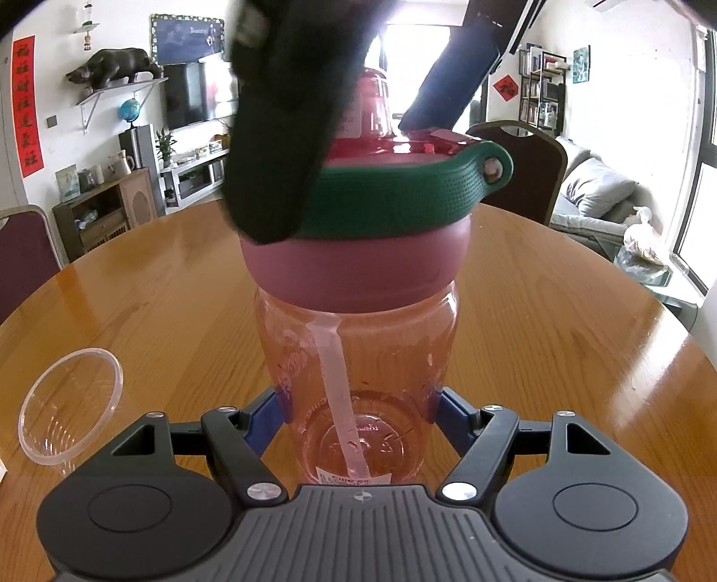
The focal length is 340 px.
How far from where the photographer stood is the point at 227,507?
0.174 feet

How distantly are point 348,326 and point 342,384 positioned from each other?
0.067 feet

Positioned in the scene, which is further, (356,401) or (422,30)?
(422,30)

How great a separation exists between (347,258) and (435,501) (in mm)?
53

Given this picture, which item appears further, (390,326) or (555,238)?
(555,238)

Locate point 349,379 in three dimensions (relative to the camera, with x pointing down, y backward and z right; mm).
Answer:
(18, -95, -3)

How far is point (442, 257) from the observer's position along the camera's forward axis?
0.08 metres

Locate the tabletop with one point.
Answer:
[560, 323]

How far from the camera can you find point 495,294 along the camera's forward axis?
0.34 m

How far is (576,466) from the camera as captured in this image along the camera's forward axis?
0.199 ft

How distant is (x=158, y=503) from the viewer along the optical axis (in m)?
0.05

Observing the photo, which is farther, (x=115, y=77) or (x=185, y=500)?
(x=115, y=77)

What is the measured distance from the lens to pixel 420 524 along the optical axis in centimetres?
5.1

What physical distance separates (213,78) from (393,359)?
4.89 m

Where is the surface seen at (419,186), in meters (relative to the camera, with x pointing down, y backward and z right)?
(-0.027, -0.066, 0.012)

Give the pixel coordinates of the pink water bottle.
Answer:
(356, 372)

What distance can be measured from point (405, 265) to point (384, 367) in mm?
33

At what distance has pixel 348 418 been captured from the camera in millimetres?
103

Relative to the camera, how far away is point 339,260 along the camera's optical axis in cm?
7.2
